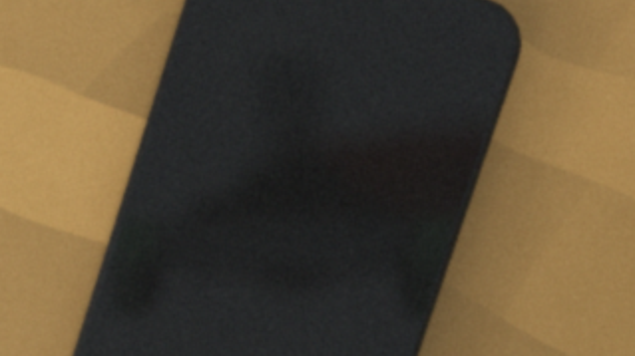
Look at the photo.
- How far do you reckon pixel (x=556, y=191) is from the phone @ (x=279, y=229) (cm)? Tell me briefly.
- Around 6 centimetres, point to point.
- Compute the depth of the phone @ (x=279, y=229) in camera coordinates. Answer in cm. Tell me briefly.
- Estimated at 19 centimetres.
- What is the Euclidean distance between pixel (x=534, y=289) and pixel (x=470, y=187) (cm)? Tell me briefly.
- Roughly 3 centimetres in a straight line.
